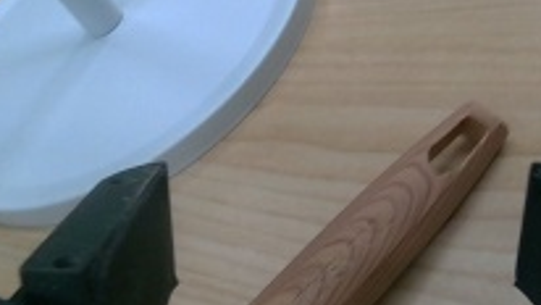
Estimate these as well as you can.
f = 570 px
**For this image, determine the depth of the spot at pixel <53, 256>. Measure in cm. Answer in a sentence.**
The z-distance from the camera to the spot at pixel <53, 256> is 7.3 cm.

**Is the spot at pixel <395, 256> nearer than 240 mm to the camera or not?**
Yes

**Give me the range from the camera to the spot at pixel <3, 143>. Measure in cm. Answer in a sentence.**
From the lens, the spot at pixel <3, 143> is about 26.3 cm away.

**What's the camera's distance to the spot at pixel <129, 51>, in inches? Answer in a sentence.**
In this image, the depth of the spot at pixel <129, 51> is roughly 10.4 in.

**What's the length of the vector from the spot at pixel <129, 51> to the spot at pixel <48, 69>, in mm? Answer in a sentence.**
The segment joining the spot at pixel <129, 51> and the spot at pixel <48, 69> has a length of 48 mm.

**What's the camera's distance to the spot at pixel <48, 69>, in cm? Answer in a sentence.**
From the lens, the spot at pixel <48, 69> is about 28.5 cm away.

